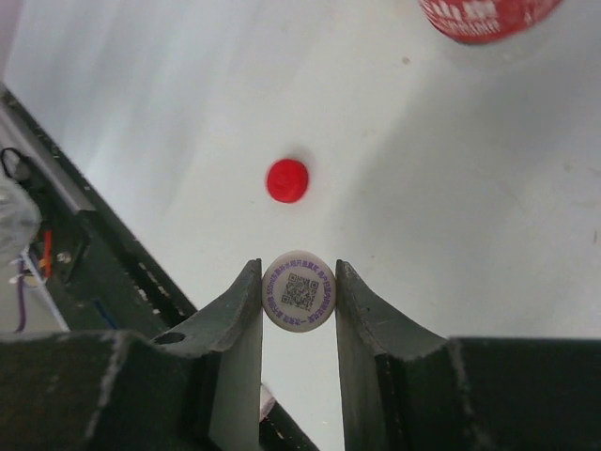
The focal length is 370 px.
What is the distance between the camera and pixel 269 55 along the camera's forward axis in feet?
0.936

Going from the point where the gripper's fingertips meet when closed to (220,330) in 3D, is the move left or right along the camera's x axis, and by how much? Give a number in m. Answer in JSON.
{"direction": "left", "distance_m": 0.017}

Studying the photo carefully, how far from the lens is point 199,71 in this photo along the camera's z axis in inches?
12.87

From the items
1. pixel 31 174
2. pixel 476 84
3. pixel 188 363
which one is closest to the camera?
pixel 188 363

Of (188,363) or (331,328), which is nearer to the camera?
(188,363)

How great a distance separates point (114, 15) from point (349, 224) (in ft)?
1.222

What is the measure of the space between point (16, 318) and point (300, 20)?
1.731ft

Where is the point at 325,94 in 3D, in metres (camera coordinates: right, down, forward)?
(0.015, -0.094, 0.258)

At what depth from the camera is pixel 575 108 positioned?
0.595 ft

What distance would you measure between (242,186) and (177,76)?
138 millimetres

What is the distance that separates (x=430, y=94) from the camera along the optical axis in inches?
8.63

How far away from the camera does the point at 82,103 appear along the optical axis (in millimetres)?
432

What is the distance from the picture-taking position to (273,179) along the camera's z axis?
26.5cm

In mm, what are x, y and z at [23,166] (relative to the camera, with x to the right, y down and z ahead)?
(-380, -83, 491)

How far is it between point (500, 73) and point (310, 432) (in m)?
0.252

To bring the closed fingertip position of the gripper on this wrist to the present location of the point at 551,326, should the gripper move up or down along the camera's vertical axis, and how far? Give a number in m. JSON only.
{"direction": "down", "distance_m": 0.033}

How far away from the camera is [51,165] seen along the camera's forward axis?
0.464m

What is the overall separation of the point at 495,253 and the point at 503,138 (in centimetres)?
6.2

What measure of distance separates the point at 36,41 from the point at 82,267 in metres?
0.335

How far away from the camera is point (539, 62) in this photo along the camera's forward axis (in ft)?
0.624

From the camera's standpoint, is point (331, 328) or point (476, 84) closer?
point (331, 328)

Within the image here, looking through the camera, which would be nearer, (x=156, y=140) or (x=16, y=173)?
(x=156, y=140)

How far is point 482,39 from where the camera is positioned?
16.1 cm

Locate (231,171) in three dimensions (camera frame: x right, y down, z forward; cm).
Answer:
(-6.0, -4.6, 30.2)

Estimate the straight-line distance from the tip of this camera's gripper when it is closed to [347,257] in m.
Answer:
0.099

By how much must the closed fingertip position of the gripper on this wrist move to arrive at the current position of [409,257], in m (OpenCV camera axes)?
(0.065, 0.001, 0.073)

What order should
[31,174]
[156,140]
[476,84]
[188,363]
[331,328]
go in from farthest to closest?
[31,174]
[156,140]
[476,84]
[331,328]
[188,363]
